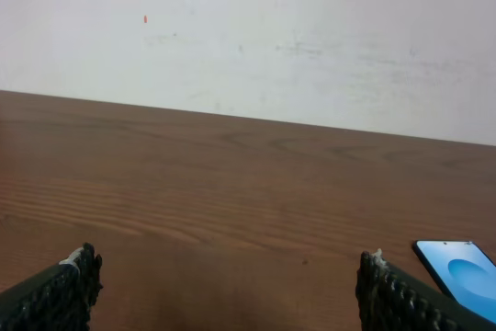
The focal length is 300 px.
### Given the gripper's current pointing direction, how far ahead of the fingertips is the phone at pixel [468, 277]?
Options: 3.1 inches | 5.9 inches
5.9 inches

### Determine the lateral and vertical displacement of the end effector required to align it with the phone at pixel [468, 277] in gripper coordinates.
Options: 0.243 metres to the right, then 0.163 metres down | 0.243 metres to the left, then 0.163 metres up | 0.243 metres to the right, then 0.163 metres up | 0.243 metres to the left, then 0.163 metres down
0.243 metres to the right, then 0.163 metres down

